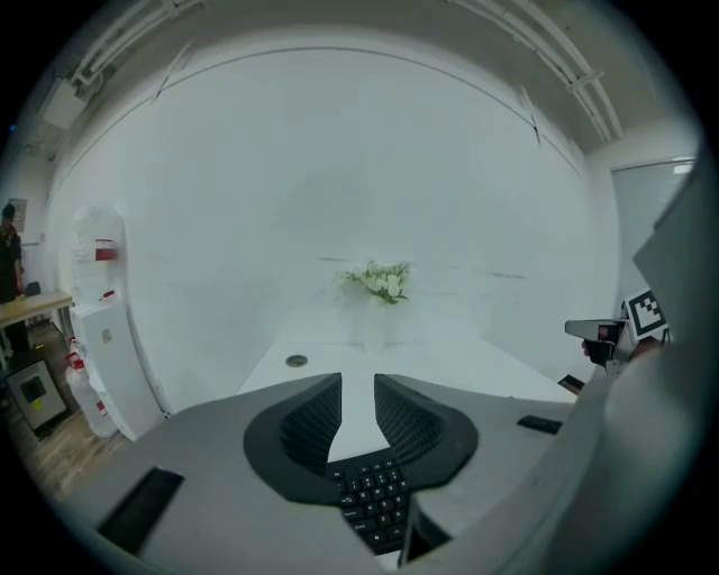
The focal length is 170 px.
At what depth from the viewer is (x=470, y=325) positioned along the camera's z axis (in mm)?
669

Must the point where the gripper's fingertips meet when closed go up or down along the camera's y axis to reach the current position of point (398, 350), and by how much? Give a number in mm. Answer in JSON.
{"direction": "down", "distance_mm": 175}

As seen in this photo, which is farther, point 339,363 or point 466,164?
point 466,164

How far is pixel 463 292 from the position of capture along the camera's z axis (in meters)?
0.640

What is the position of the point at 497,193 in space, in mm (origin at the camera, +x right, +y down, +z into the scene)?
(634, -439, 603)

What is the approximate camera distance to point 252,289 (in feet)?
1.759

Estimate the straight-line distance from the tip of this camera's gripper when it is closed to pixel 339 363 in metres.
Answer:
0.425

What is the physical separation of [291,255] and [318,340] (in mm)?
316

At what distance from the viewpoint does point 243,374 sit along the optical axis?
1.870ft

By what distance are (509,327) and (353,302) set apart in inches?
32.84

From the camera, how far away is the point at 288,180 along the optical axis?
49.9 cm

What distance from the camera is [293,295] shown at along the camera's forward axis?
1.832 feet

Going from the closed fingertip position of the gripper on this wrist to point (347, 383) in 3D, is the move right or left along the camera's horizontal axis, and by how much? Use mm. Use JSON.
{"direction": "left", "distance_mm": 42}

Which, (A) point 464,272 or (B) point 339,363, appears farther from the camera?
(A) point 464,272

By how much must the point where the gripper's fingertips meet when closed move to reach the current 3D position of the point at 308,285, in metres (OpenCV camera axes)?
(-0.186, -0.060, 0.450)

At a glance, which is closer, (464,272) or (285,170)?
(285,170)

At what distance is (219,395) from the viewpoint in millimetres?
567

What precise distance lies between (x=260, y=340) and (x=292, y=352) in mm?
158

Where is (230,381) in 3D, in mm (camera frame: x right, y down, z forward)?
(-558, 403, 567)

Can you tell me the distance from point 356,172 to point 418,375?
69.2cm

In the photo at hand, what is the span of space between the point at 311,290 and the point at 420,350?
1.481 ft

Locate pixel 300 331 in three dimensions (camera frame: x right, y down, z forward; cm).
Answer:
(-21.6, 15.9, 57.9)

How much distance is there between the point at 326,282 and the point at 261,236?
27.7 cm

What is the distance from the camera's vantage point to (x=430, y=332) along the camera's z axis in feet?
2.116

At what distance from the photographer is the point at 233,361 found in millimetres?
559
